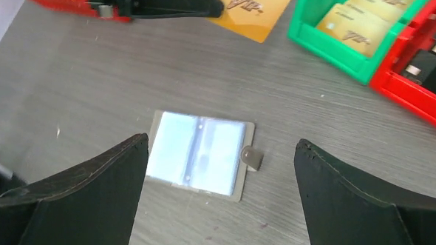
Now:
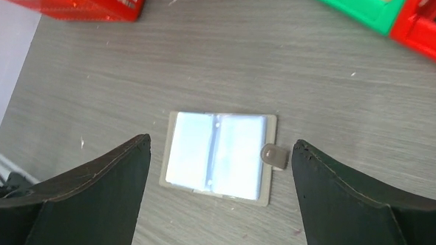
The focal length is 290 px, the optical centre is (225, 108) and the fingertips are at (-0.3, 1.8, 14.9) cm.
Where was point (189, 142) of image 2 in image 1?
[172, 140]
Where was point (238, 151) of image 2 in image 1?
[217, 152]
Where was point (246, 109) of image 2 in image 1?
[228, 115]
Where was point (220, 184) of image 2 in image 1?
[197, 180]
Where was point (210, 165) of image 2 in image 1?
[190, 162]
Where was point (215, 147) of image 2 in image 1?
[196, 146]
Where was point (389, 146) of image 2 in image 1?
[345, 157]
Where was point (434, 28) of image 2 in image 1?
[400, 78]
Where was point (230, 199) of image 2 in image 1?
[205, 194]
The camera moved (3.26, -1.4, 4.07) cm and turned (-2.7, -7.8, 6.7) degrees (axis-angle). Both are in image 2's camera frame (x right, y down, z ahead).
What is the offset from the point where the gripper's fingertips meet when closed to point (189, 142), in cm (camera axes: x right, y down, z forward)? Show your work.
Same point in image 1: (172, 140)
Lens distortion: small
With the camera's turn undone = (172, 140) rotated by (2.7, 7.8, -6.7) degrees = (215, 129)
Shift in x = 215 − 189 = 26 px
Pixels from centre = 215 − 225 = -10 px
Depth = (focal length × move right − pixels from centre × move ahead) / shift = (290 × 3.26 − (-10) × 4.07) / 26 = (945.4 − (-40.7)) / 26 = 986.1 / 26 = 37.9 cm
Right of the camera = (x − centre x) × depth / focal length = (189 − 225) × 37.9 / 290 = -4.7 cm
Down from the camera = (y − centre y) × depth / focal length = (142 − 108) × 37.9 / 290 = 4.4 cm
From the fingertips = (right, down, depth) − fingertips = (-4.7, 4.4, 37.9) − (-0.3, 1.8, 14.9) = (-4.4, 2.6, 23.0) cm
Would closing now pinch that exact spot? no
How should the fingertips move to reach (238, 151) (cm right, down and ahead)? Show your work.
Same point in image 1: (217, 152)
Lens distortion: small
With the camera's turn undone = (217, 152) rotated by (2.7, 7.8, -6.7) degrees = (261, 137)
Shift in x = 261 − 238 = 23 px
Pixels from centre = 261 − 225 = 36 px
Depth = (focal length × move right − pixels from centre × move ahead) / shift = (290 × 3.26 − 36 × 4.07) / 23 = (945.4 − 146.52) / 23 = 798.88 / 23 = 34.7 cm
Right of the camera = (x − centre x) × depth / focal length = (238 − 225) × 34.7 / 290 = 1.6 cm
Down from the camera = (y − centre y) × depth / focal length = (151 − 108) × 34.7 / 290 = 5.1 cm
From the fingertips = (right, down, depth) − fingertips = (1.6, 5.1, 34.7) − (-0.3, 1.8, 14.9) = (1.9, 3.3, 19.8) cm
Would closing now pinch that exact spot? no
